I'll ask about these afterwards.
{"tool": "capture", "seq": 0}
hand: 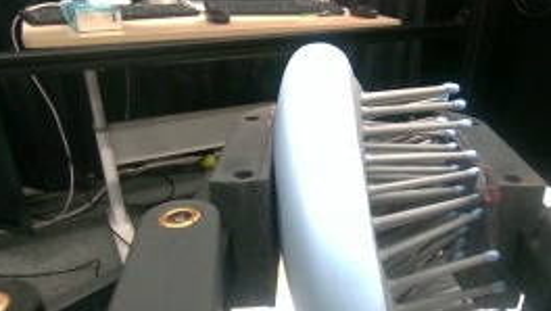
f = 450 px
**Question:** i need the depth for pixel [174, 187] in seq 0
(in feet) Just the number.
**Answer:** 6.6

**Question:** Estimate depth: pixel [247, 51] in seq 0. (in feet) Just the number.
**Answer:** 3.6

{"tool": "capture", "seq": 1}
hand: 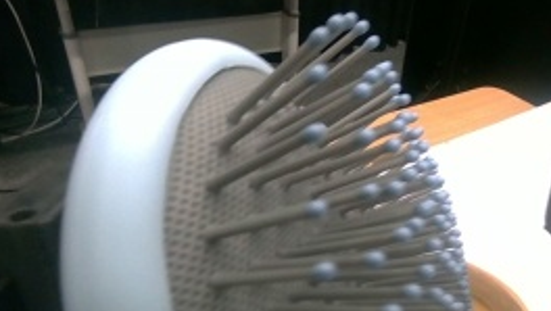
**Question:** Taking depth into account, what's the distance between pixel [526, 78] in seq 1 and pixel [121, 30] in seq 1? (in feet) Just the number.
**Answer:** 4.2

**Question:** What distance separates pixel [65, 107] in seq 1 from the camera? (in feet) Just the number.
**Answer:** 5.9

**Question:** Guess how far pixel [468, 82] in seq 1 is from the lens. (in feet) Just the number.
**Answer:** 4.9

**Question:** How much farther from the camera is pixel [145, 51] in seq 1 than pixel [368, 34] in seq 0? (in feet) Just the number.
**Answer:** 1.2

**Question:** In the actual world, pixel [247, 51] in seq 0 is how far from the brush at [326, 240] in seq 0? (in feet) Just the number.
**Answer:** 3.5

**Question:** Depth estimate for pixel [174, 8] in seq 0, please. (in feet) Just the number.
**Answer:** 4.5

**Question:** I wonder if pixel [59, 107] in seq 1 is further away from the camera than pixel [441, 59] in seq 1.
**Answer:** Yep

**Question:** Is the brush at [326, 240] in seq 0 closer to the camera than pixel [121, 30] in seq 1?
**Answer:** Yep

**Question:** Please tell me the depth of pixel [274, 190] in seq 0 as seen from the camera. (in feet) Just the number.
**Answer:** 0.3

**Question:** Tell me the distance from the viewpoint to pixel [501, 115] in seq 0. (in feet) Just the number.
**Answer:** 4.8

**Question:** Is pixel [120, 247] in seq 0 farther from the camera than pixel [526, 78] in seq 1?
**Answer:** Yep

